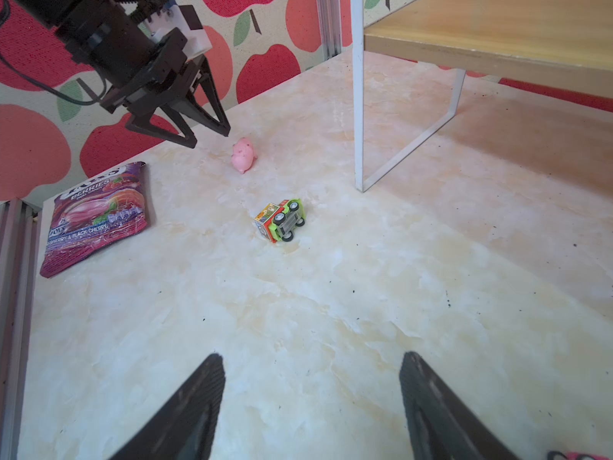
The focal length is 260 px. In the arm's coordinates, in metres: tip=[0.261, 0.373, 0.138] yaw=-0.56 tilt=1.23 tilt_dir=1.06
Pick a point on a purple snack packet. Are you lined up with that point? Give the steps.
Purple snack packet: pixel (95, 217)
Going straight down, the gripper lands at: (338, 425)
Error right in the picture ≈ -0.297 m
Error up in the picture ≈ 0.203 m
Picture right, in the arm's axes = (cos(yaw), sin(yaw)) = (cos(-0.56), sin(-0.56)) = (0.847, -0.531)
Picture up, in the arm's axes = (-sin(yaw), cos(yaw)) = (0.531, 0.847)
Move = error right · picture right + error up · picture up = -0.297 · (0.847, -0.531) + 0.203 · (0.531, 0.847) = (-0.144, 0.330) m
New position = tip + move = (0.261, 0.373) + (-0.144, 0.330) = (0.117, 0.703) m
Distance to move = √((-0.144)² + 0.330²) = 0.360 m
Lined up (within 0.02 m)? 0.360 ≥ 0.02, so no
